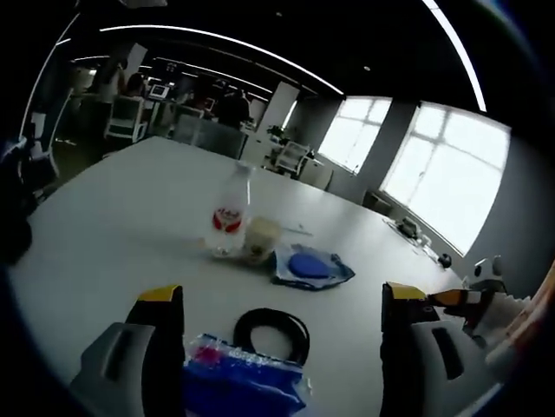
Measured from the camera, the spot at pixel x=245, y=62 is 4.1 m away.
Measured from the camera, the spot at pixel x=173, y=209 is 0.4 m away.
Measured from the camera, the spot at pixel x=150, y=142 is 0.7 m away.
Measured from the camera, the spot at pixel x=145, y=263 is 0.2 m away.
